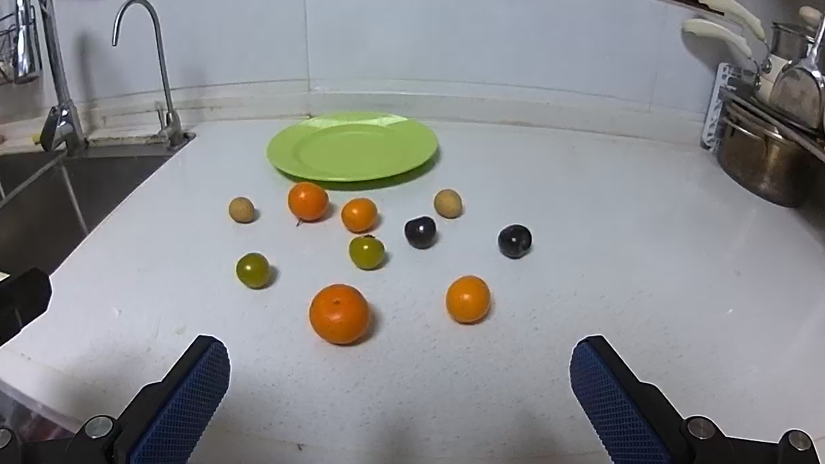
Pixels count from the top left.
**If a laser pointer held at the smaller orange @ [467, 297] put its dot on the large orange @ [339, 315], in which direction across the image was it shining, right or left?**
left

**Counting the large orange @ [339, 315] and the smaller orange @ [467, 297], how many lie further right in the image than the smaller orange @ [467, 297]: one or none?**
none

